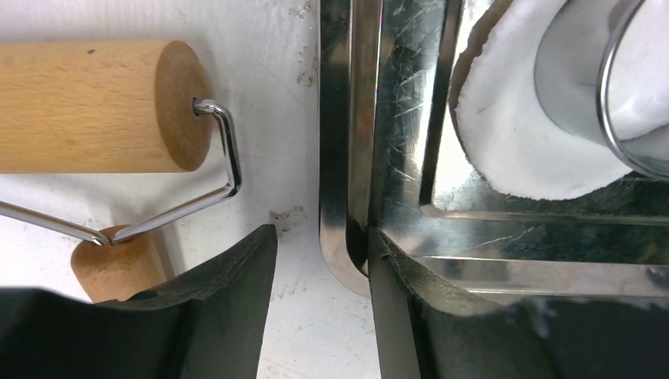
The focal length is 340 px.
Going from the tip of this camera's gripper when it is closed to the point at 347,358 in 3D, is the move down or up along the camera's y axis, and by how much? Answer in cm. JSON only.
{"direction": "down", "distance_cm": 7.7}

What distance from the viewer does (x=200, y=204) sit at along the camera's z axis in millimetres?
139

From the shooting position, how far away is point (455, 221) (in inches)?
5.58

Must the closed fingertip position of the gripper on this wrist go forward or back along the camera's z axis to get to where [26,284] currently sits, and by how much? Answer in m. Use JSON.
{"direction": "forward", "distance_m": 0.026}

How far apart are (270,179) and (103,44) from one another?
0.070 m

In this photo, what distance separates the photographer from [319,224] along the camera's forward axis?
0.139 meters

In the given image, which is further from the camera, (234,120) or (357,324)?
(357,324)

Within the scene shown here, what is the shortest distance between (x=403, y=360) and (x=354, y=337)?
12.6cm

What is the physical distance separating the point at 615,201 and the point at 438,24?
102 mm

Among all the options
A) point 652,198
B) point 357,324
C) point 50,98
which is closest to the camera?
point 50,98

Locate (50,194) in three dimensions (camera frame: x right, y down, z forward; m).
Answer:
(-0.124, 0.000, 0.148)

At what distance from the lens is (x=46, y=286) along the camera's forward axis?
0.175 meters

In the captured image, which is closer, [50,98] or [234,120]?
[50,98]

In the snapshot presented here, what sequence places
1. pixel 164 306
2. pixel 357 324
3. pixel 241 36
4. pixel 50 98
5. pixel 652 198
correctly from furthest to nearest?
1. pixel 357 324
2. pixel 652 198
3. pixel 241 36
4. pixel 50 98
5. pixel 164 306

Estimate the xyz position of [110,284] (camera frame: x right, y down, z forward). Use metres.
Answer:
(-0.085, 0.035, 0.130)

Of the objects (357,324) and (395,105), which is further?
(357,324)

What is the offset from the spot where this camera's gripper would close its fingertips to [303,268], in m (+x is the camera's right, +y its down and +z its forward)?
(-0.009, 0.018, 0.013)

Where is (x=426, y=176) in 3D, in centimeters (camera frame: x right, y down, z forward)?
(3.6, -0.7, 13.3)

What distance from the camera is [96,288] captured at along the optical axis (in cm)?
13.1

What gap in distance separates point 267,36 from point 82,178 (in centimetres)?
10.1

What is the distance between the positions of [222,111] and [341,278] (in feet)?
0.273

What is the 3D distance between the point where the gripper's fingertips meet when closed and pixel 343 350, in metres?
0.083

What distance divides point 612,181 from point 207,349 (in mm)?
152

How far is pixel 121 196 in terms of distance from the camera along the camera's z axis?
0.147 m

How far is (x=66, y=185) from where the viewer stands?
14.6 cm

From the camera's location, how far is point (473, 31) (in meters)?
0.108

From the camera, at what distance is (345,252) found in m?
0.143
